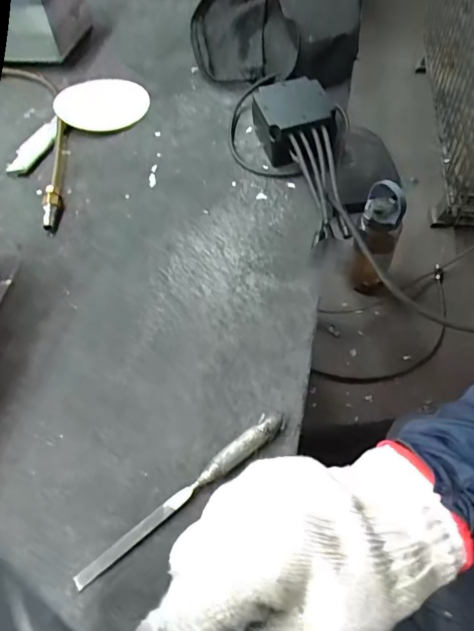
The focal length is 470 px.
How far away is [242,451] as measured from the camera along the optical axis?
33.9 cm

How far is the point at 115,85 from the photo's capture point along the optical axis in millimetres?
619

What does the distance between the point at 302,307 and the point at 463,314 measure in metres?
1.127

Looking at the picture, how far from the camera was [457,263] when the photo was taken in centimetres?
153.0

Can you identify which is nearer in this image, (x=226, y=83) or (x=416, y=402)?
(x=226, y=83)

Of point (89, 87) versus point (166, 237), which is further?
point (89, 87)

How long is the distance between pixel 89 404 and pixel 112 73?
483 millimetres

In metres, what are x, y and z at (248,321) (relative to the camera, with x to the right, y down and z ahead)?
(0.011, 0.005, 0.417)

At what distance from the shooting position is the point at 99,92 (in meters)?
0.609

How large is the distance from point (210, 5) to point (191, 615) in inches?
29.14

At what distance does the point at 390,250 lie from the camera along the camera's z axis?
1341 millimetres

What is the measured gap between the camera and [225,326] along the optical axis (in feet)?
1.366

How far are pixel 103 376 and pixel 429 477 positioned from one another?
10.34 inches

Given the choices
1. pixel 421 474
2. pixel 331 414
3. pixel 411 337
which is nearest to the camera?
pixel 421 474

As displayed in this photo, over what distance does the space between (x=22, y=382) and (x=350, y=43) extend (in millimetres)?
613

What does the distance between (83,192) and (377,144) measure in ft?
6.199

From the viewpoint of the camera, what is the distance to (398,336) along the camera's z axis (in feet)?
4.465

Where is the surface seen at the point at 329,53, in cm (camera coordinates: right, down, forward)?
(11.9, -33.8, 60.4)

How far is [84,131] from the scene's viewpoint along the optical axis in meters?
0.580

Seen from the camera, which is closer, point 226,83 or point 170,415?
point 170,415

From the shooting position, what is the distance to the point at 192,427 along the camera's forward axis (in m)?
0.366

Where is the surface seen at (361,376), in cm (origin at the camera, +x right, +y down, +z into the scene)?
(33.2, 16.4, 124.8)

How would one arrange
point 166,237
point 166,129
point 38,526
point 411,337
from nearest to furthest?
point 38,526, point 166,237, point 166,129, point 411,337
